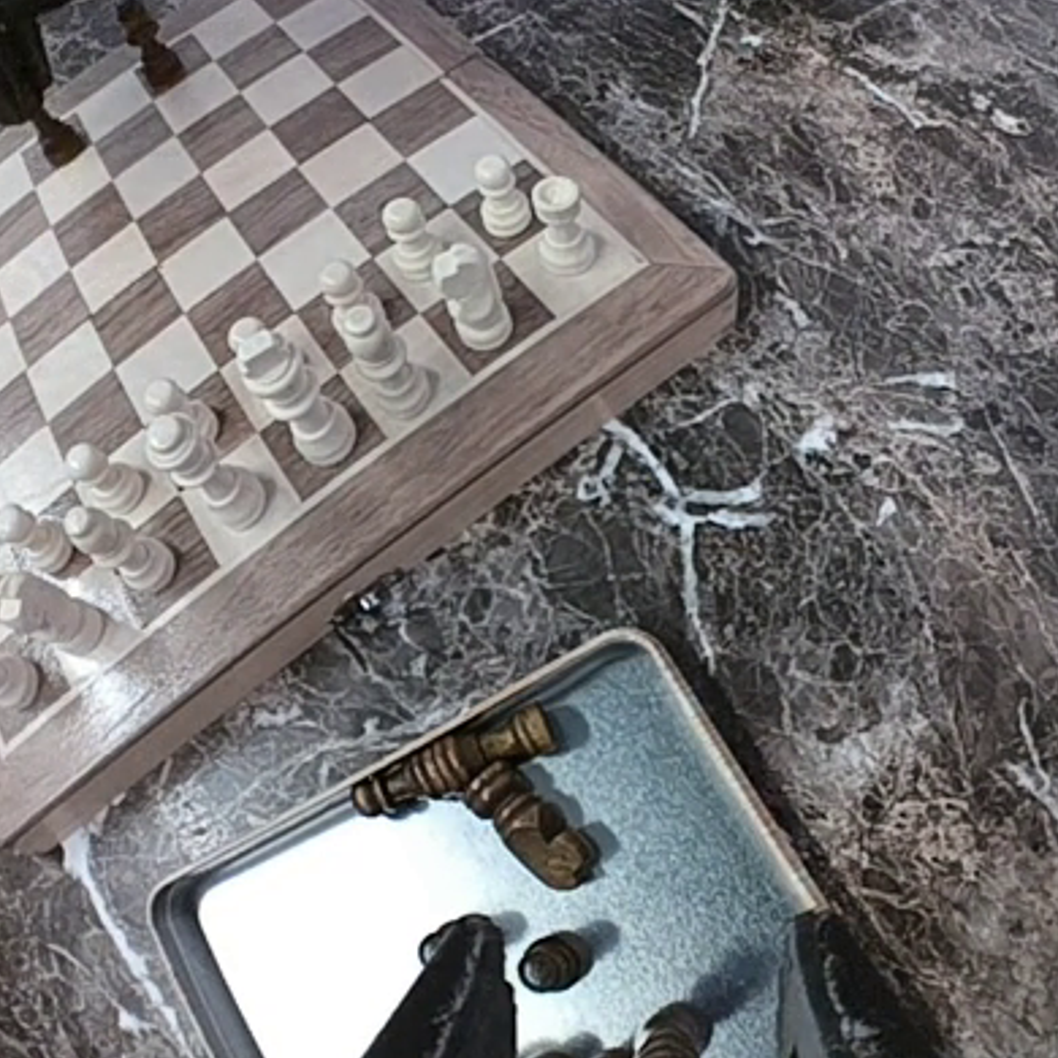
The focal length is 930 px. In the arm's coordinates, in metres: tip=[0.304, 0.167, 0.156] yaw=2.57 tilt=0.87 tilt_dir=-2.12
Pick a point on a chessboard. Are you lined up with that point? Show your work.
Chessboard: at (99, 278)
Spot straight below the gripper: (667, 911)
Offset right in the image ≈ -0.201 m
Offset up in the image ≈ 0.199 m
Image right, in the arm's axes = (cos(yaw), sin(yaw)) = (cos(2.57), sin(2.57)) = (-0.841, 0.541)
Image up, in the arm's axes = (-sin(yaw), cos(yaw)) = (-0.541, -0.841)
Move = offset right × image right + offset up × image up = -0.201 × (-0.841, 0.541) + 0.199 × (-0.541, -0.841) = (0.061, -0.276) m
New position = tip + move = (0.304, 0.167) + (0.061, -0.276) = (0.365, -0.109) m
Distance to move = √(0.061² + (-0.276)²) = 0.283 m
Lined up (within 0.02 m)? 0.283 ≥ 0.02, so no
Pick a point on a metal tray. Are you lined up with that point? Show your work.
Metal tray: at (291, 937)
Spot straight below the gripper: (667, 911)
Offset right in the image ≈ -0.105 m
Offset up in the image ≈ -0.012 m
Image right, in the arm's axes = (cos(yaw), sin(yaw)) = (cos(2.57), sin(2.57)) = (-0.841, 0.541)
Image up, in the arm's axes = (-sin(yaw), cos(yaw)) = (-0.541, -0.841)
Move = offset right × image right + offset up × image up = -0.105 × (-0.841, 0.541) + (-0.012) × (-0.541, -0.841) = (0.095, -0.047) m
New position = tip + move = (0.304, 0.167) + (0.095, -0.047) = (0.399, 0.120) m
Distance to move = √(0.095² + (-0.047)²) = 0.106 m
Lined up (within 0.02 m)? 0.106 ≥ 0.02, so no
